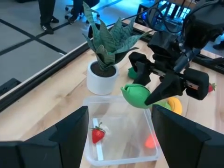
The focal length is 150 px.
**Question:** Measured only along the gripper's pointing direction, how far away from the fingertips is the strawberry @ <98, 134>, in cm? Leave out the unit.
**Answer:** 21.2

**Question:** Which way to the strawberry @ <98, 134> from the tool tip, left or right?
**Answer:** left

